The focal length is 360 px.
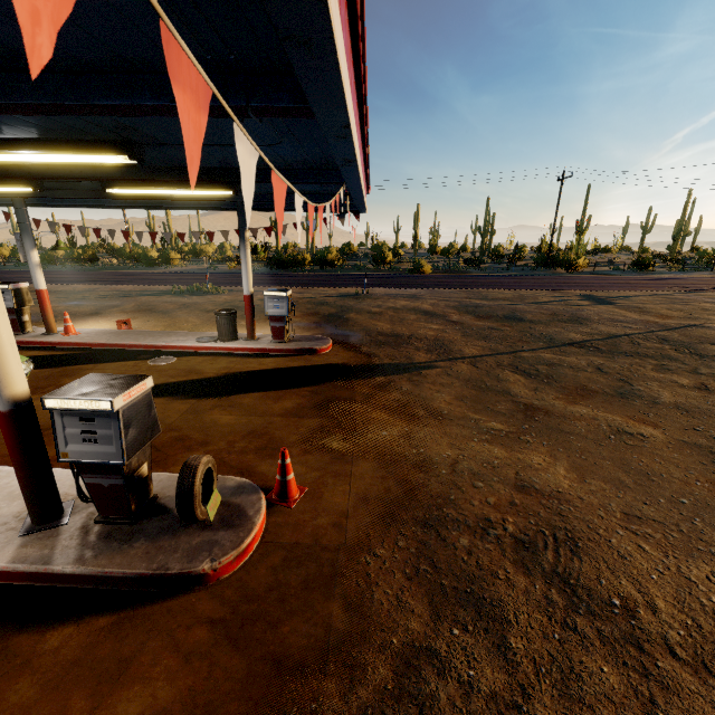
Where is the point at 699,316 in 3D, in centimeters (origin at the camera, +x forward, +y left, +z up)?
(1434, -1374, 164)

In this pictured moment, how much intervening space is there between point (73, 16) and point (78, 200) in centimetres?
1326

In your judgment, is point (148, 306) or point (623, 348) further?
point (148, 306)

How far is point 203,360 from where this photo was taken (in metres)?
9.65

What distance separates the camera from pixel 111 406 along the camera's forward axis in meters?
3.31

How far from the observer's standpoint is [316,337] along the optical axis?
1130cm

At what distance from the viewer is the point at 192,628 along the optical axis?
3.06m

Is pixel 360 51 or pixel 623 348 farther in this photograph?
pixel 623 348

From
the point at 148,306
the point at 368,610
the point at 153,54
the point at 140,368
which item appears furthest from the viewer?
the point at 148,306

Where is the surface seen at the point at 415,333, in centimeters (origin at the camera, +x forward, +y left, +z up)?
(1241, -200, 83)

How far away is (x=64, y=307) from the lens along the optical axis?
15.5 metres

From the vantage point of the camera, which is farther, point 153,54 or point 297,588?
point 297,588

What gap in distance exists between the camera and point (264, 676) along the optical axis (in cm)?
275

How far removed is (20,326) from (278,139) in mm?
11531

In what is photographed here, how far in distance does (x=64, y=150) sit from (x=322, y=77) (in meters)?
4.56

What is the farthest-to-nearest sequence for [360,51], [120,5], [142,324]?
[142,324] > [360,51] > [120,5]

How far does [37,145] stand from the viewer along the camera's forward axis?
14.9ft

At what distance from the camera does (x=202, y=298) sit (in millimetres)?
17609

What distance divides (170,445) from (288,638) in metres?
3.76

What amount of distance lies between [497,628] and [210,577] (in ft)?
8.71

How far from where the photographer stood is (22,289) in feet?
35.3

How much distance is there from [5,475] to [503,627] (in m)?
6.07

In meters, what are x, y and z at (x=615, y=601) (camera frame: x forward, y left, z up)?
(3.33, -2.40, -2.28)
